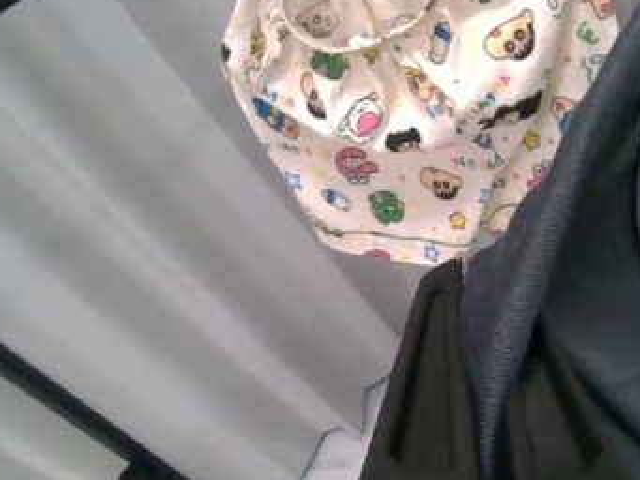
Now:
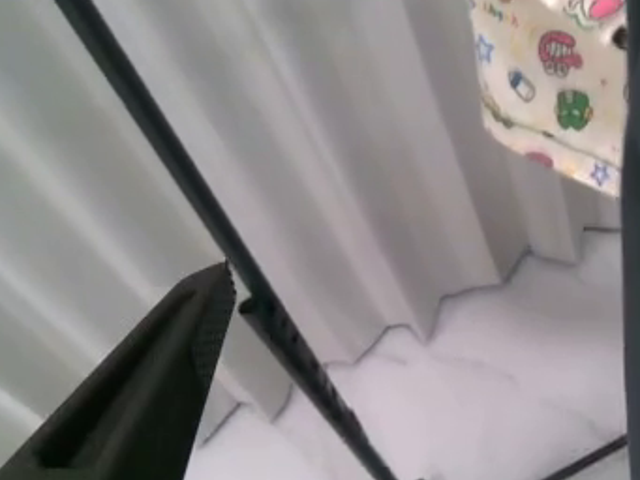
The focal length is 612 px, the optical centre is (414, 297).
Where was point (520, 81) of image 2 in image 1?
[335, 196]
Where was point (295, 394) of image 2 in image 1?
out of view
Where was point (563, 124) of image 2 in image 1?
[384, 221]
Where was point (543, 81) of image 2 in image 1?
[352, 191]
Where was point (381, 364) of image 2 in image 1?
[325, 473]
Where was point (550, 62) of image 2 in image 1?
[352, 174]
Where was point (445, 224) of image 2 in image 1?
[344, 322]
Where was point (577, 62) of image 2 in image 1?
[373, 168]
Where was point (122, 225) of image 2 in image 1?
[24, 422]
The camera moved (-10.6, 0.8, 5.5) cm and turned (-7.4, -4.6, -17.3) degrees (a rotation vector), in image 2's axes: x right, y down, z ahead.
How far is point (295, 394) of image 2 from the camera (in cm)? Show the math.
Match in image 1: out of view, so can't triangulate
Estimated depth ≈ 149.8 cm
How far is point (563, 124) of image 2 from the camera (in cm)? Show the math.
Match in image 1: (384, 221)
Lens distortion: small
With the camera's turn undone = (384, 221) rotated by (7.4, 4.6, 17.3) degrees = (469, 142)
Disparity in x = 469 - 563 = -94 px
Pixels from centre = 469 - 414 = 55 px
Depth = (focal length × move right - pixels from centre × move ahead) / disparity = (612 × (-10.6) - 55 × 5.5) / (-94) = (-6487.2 - 302.5) / (-94) = -6789.7 / (-94) = 72.2 cm
